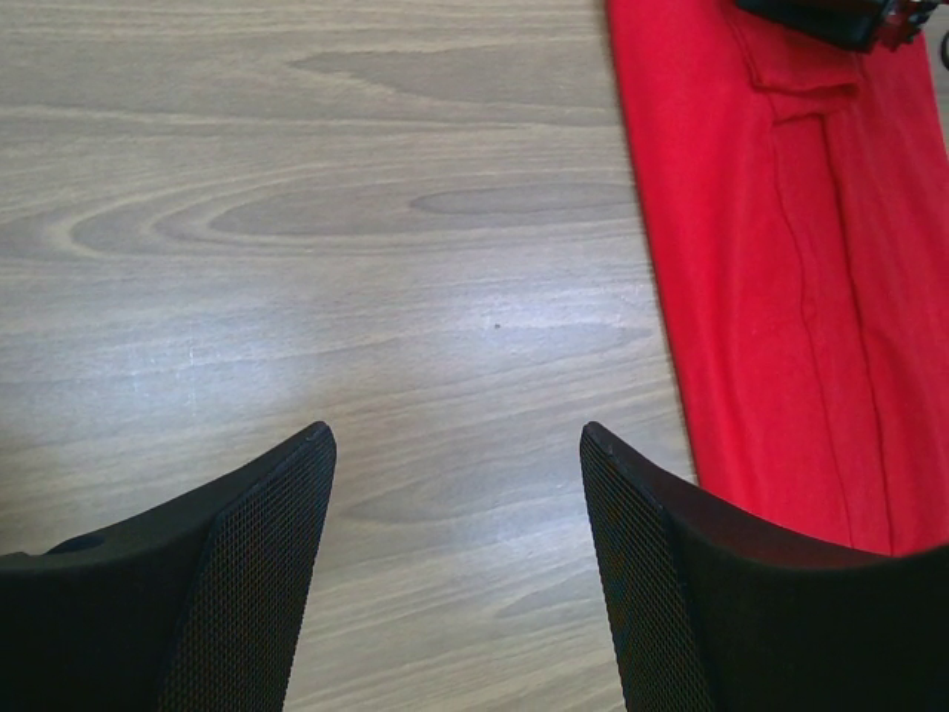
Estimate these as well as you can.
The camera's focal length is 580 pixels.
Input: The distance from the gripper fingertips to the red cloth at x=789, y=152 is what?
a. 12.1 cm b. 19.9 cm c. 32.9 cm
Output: c
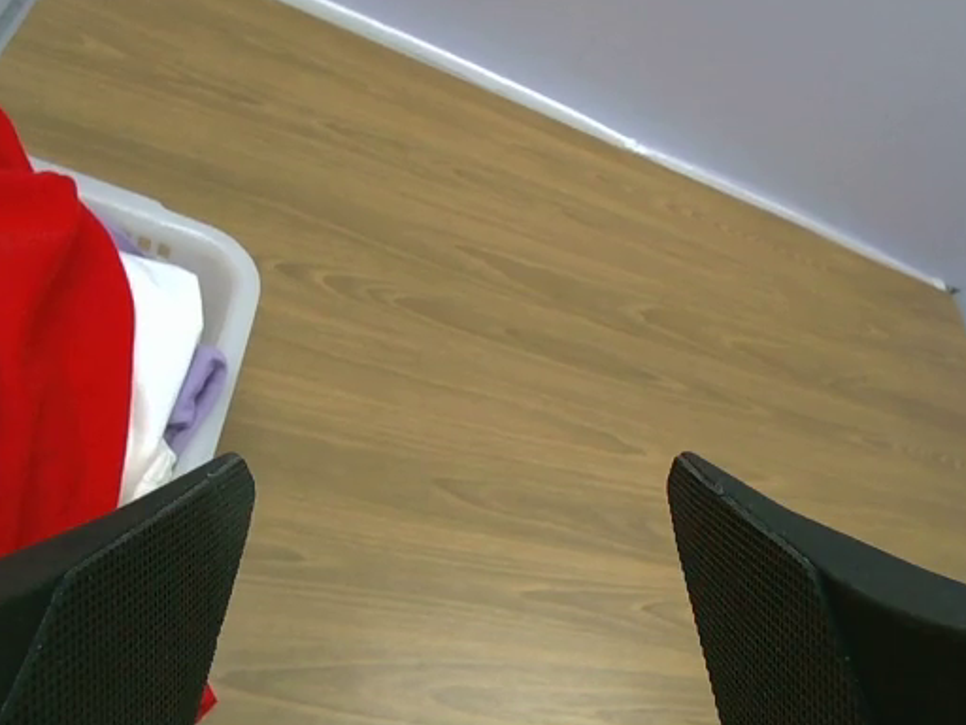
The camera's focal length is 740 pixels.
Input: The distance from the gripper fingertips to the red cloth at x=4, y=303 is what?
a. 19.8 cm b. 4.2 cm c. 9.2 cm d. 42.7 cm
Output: a
